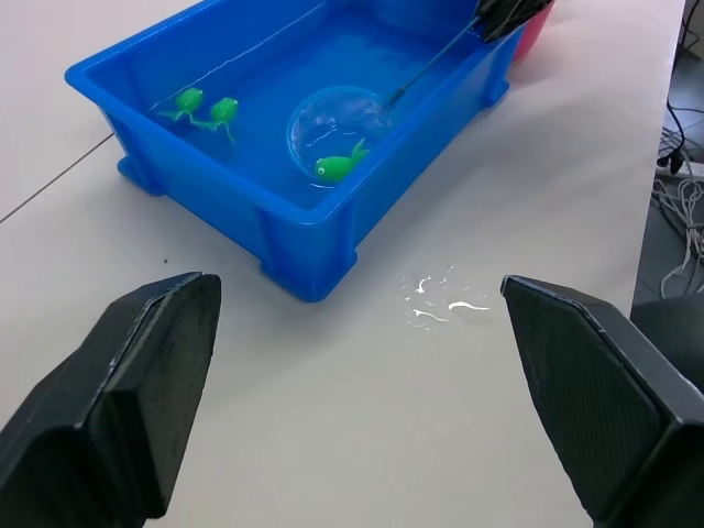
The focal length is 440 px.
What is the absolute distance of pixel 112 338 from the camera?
6.4cm

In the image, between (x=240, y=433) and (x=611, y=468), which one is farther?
(x=240, y=433)

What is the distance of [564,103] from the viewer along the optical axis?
0.326 meters

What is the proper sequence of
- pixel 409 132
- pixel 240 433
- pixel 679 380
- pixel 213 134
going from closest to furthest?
pixel 679 380 → pixel 240 433 → pixel 409 132 → pixel 213 134

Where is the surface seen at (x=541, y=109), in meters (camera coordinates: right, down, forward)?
(0.145, -0.116, 0.320)

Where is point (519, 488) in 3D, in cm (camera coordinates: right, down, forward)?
(5.8, 7.6, 14.4)

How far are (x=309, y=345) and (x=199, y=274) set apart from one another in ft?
0.387

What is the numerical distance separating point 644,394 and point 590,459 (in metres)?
0.016

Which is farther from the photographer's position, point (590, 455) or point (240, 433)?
point (240, 433)

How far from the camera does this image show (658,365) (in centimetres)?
6.1

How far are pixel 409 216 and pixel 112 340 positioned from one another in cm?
20.6

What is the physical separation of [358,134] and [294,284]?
0.115 metres

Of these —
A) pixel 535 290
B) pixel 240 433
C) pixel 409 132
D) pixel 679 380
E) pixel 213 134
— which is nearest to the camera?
pixel 679 380

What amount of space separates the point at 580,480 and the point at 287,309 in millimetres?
160

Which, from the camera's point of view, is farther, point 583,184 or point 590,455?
point 583,184

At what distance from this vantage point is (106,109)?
19.6cm

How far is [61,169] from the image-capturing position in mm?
255

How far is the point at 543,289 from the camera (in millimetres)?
85

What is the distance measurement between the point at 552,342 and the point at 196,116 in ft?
0.860

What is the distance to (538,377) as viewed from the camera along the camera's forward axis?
8.4 cm

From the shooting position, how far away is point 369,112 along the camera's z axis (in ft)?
0.936

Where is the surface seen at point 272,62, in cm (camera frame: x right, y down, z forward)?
(-5.4, -14.5, 30.9)

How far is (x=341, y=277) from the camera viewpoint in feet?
0.734
